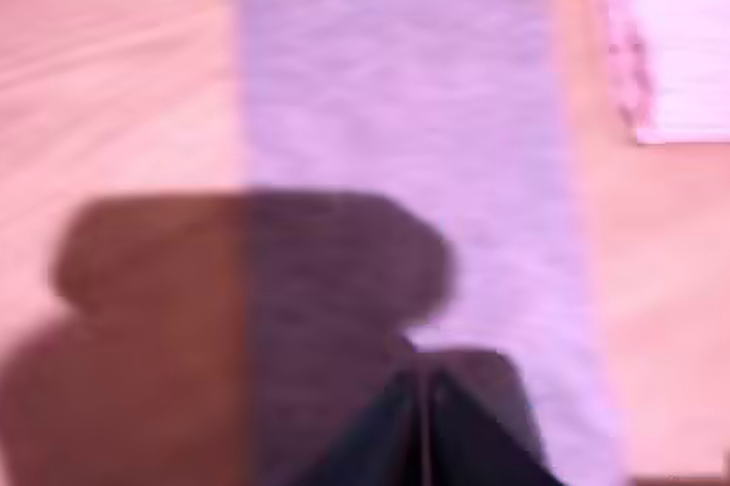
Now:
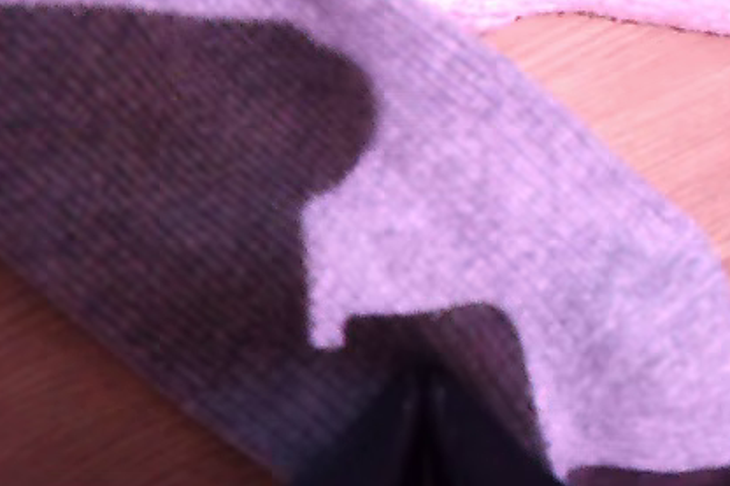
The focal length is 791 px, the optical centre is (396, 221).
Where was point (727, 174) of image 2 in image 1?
out of view
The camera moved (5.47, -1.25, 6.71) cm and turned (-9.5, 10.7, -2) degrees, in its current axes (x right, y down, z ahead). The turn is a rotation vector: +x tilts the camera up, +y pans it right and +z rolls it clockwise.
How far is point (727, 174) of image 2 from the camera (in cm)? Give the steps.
In image 1: out of view, so can't triangulate
Depth by eye ≈ 15.6 cm
